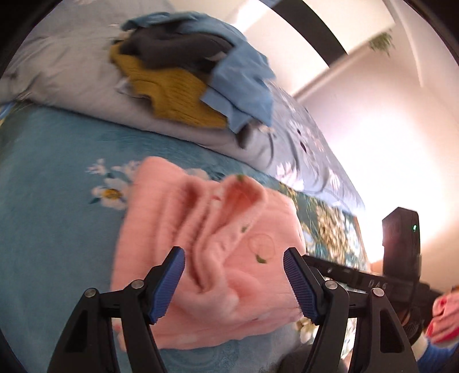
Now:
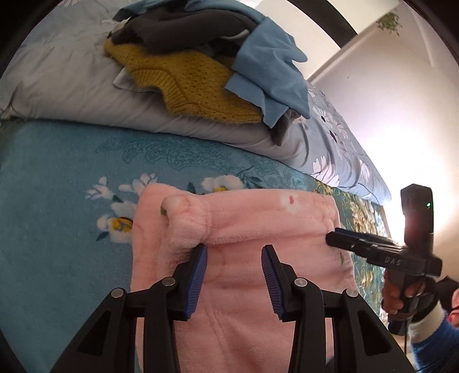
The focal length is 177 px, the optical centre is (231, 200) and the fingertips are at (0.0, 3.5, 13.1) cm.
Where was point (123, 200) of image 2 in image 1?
[114, 177]
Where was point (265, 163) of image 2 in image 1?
[231, 163]
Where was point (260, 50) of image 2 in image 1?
[230, 70]
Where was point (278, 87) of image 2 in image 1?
[245, 100]
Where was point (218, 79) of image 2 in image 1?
[195, 92]
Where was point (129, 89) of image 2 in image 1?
[128, 94]
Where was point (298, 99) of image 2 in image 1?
[262, 111]
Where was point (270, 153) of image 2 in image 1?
[236, 155]
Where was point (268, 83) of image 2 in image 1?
[236, 97]
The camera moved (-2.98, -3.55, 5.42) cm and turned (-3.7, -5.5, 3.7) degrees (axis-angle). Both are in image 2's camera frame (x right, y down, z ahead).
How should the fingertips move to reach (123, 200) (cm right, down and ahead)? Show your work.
Same point in image 1: (114, 177)
Lens distortion: too large to triangulate
Depth ≈ 16.0 cm
Right of the camera ≈ -11.3 cm
Down from the camera ≈ -0.1 cm
Offset = (right, down, depth) − fingertips = (-11.3, -0.1, 16.0) − (0.0, 3.5, 13.1) = (-11.3, -3.6, 2.9) cm
Would closing now pinch that exact spot? no
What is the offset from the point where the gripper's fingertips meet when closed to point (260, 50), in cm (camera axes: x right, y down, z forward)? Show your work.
Same point in image 1: (230, 70)
Lens distortion: too large to triangulate
Depth ≈ 16.6 cm
Right of the camera ≈ 3.7 cm
Down from the camera ≈ -19.5 cm
Offset = (right, down, depth) − fingertips = (3.7, -19.5, 16.6) − (0.0, 3.5, 13.1) = (3.7, -23.0, 3.5) cm
Would closing now pinch that exact spot? no
